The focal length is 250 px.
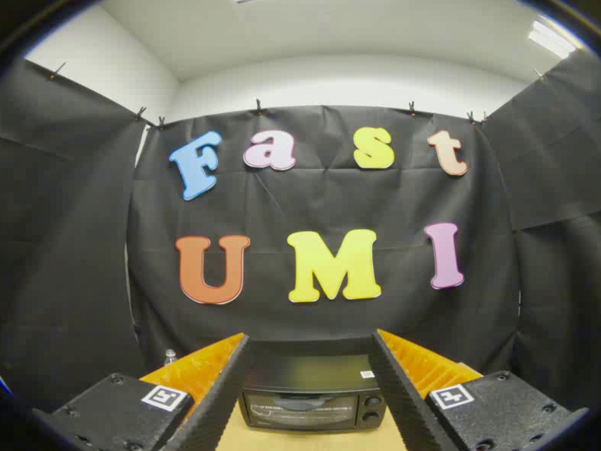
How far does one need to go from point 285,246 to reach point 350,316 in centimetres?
39.0

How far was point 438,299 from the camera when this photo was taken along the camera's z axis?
0.834 metres

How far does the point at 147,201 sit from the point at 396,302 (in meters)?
1.165

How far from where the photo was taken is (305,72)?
147.8cm

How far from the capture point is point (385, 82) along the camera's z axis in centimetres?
134.1

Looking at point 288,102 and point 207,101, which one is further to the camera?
point 207,101

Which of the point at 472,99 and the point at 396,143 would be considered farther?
the point at 472,99

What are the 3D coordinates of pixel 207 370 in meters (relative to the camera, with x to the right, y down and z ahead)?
(-0.045, 0.077, 0.092)

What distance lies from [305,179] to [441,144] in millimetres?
751

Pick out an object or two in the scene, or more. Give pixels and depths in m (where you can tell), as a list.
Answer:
- small bottle (169, 357)
- black toaster oven (311, 395): 0.406 m

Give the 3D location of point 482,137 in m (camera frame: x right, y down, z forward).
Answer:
(1.024, -0.614, 1.059)

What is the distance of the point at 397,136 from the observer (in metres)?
1.111

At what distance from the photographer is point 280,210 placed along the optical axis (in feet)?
3.266

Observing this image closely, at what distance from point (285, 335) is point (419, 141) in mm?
1190

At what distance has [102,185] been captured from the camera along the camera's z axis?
806 mm

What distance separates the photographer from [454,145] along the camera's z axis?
1.064 m

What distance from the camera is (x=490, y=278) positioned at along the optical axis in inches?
33.00

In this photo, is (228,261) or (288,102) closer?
(228,261)
